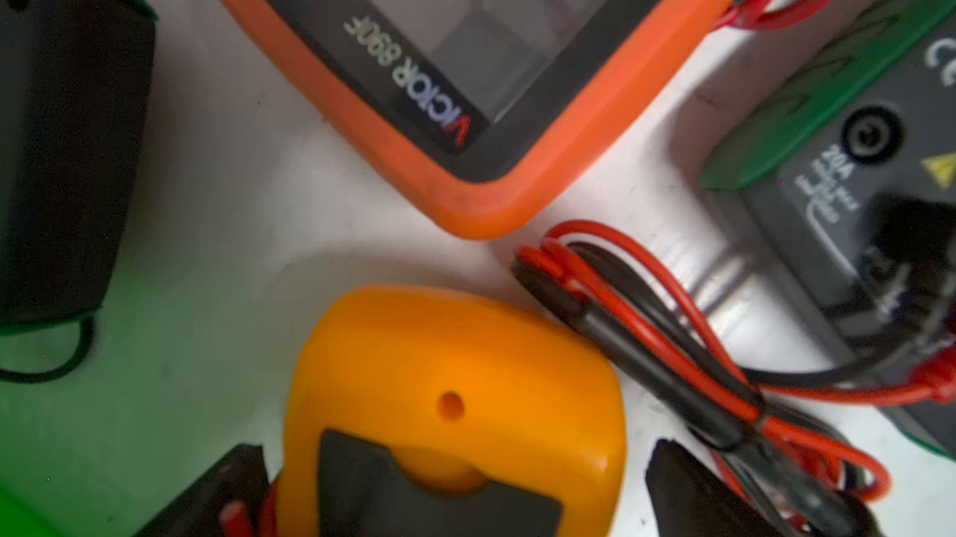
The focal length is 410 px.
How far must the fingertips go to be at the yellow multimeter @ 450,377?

About 37 mm straight-line.

